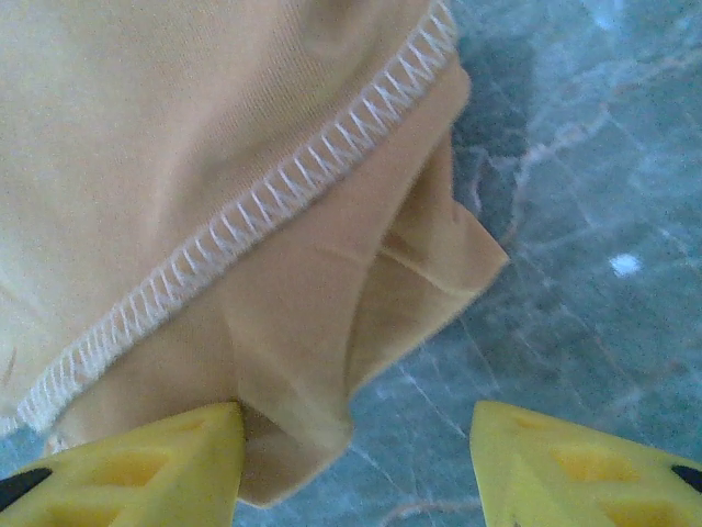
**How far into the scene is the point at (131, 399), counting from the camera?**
approximately 94 mm

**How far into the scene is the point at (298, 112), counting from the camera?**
approximately 77 mm

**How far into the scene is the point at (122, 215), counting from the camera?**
approximately 95 mm

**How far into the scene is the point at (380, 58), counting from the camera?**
approximately 75 mm

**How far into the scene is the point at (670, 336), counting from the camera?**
approximately 92 mm

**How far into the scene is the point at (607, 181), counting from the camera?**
approximately 85 mm

